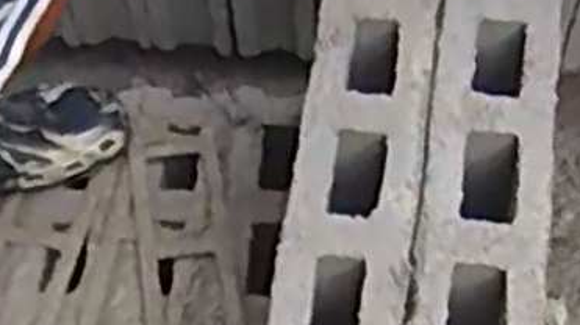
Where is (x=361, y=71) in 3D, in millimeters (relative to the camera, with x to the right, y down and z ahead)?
(61, -77, 942)

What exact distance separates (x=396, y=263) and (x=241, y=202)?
317 millimetres

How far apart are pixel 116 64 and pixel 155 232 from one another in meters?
0.542

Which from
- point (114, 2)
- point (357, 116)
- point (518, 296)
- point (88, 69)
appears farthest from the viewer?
point (88, 69)

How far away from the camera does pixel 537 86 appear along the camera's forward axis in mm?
908

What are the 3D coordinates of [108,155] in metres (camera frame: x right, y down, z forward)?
(-0.182, -0.007, 1.133)

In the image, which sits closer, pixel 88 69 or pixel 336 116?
pixel 336 116

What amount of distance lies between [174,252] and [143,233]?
4.0 centimetres

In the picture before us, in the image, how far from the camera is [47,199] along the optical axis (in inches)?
43.91

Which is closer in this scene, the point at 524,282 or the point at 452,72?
the point at 524,282

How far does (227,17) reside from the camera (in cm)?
138.1

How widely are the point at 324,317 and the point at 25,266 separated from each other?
0.387m

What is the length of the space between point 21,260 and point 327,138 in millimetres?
367

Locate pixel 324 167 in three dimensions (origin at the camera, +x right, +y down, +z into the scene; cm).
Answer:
(2.7, 0.4, 87.1)

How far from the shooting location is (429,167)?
0.860 metres

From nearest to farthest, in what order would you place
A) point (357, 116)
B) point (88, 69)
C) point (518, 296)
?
1. point (518, 296)
2. point (357, 116)
3. point (88, 69)

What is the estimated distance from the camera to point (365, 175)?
87.7cm

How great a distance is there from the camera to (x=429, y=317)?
0.790 metres

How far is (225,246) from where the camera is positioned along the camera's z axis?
1071 mm

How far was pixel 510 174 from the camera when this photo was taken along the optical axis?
33.92 inches

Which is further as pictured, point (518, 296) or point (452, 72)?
point (452, 72)

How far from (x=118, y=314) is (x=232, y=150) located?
0.212 metres

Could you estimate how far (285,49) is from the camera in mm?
1406
